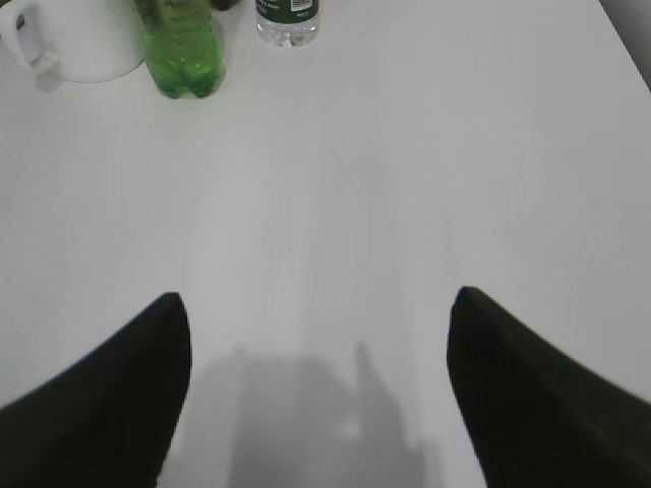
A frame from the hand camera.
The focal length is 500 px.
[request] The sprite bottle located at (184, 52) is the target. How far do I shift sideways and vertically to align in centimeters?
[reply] 9.5 to the left; 3.7 up
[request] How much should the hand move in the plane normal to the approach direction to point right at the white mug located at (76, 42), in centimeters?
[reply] 17.6 to the left; 4.3 up
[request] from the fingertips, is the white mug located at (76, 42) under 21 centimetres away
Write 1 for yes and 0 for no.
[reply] 0
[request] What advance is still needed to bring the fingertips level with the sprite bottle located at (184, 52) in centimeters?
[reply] 28.8
